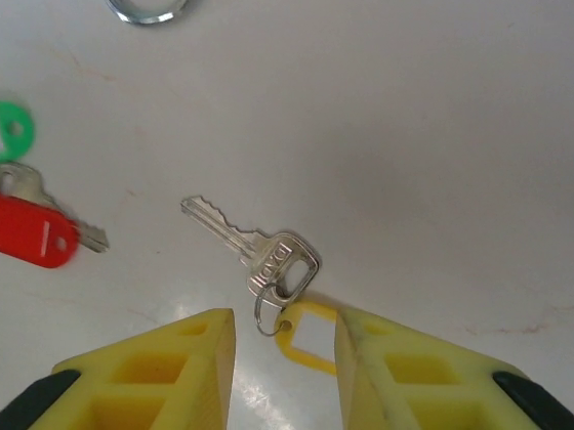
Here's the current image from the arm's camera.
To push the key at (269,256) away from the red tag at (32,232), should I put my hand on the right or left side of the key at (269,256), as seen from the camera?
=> left
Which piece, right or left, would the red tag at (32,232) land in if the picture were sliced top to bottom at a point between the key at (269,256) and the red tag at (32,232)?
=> left
